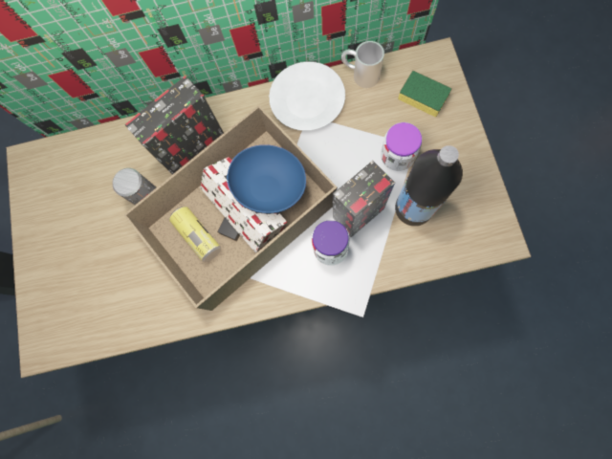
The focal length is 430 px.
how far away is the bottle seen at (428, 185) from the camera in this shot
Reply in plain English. It's about 76.1cm away.
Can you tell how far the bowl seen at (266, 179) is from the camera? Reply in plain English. Somewhere near 96.9cm.
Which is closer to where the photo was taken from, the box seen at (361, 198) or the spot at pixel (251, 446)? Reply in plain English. The closer one is the box seen at (361, 198).
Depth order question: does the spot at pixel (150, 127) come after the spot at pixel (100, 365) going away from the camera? no
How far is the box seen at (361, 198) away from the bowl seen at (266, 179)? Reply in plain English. Approximately 24.9cm.
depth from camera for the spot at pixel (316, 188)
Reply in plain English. Approximately 102.7cm.
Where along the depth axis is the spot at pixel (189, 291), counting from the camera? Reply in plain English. The camera is 90.5cm from the spot at pixel (189, 291).
